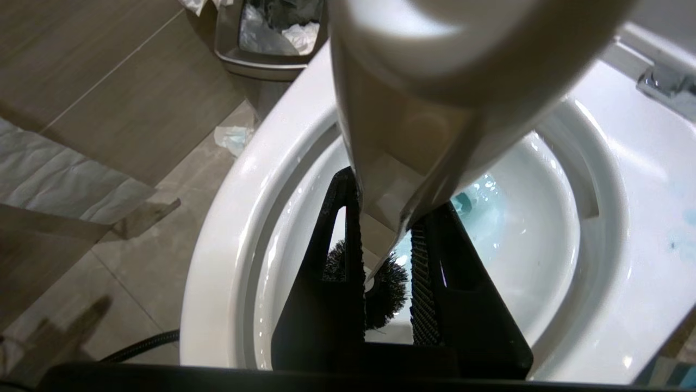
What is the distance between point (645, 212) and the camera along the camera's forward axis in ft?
0.94

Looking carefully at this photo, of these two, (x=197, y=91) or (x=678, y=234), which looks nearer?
(x=678, y=234)

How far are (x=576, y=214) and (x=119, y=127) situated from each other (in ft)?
2.27

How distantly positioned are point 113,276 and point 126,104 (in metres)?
0.37

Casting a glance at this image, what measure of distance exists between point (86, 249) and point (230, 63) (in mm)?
545

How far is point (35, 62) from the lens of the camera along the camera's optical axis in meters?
0.44

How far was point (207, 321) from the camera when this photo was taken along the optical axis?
28.2 cm

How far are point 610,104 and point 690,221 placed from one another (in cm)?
11.7

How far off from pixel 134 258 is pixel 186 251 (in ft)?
0.37

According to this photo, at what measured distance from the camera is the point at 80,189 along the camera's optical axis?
496 mm

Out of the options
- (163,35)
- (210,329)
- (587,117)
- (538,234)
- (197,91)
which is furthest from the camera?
(197,91)

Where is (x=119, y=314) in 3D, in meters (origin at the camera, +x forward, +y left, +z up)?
(0.699, 0.467, -0.248)

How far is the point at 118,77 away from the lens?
53.6cm

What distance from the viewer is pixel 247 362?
288 millimetres

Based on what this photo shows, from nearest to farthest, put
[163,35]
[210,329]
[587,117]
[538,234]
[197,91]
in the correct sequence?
[210,329] < [587,117] < [538,234] < [163,35] < [197,91]

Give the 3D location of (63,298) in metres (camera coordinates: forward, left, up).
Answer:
(0.716, 0.597, -0.220)

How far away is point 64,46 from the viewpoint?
45.3cm

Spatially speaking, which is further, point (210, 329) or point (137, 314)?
point (137, 314)

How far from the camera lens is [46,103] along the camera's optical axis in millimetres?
482

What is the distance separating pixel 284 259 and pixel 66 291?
2.142 feet

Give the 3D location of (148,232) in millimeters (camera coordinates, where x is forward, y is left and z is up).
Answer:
(738, 429, -84)

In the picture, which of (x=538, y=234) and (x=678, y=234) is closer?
(x=678, y=234)

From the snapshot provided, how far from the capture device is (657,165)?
0.30 metres
